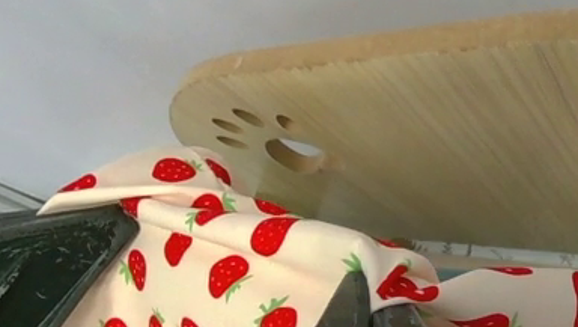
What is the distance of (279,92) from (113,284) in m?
0.107

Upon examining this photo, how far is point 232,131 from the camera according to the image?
363 mm

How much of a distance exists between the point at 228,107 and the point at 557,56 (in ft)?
0.572

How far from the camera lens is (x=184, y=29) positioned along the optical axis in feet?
1.472

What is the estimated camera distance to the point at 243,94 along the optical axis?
313 millimetres

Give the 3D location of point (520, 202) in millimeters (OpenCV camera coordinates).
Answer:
(118, 20, 319)

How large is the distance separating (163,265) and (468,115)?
13.0 centimetres

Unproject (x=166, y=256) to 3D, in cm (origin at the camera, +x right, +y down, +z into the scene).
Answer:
(-4.2, 3.3, 23.1)

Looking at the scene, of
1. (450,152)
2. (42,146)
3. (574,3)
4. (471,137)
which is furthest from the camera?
(42,146)

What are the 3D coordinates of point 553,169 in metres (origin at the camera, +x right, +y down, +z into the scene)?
(0.116, 0.002, 0.274)

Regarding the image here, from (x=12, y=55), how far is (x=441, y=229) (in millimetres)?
353

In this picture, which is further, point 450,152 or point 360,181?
point 360,181

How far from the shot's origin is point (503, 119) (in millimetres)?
250

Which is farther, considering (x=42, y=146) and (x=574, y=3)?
(x=42, y=146)

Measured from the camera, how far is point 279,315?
174 mm

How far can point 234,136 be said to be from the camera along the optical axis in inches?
14.55

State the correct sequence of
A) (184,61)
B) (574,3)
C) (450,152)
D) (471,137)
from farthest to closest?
(184,61) > (574,3) > (450,152) > (471,137)

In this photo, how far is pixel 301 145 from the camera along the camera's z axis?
1.313 feet

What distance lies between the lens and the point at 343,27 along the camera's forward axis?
1.332ft

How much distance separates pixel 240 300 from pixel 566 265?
0.308 metres

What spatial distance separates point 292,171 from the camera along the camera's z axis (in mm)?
389

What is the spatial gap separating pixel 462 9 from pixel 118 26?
0.232 m
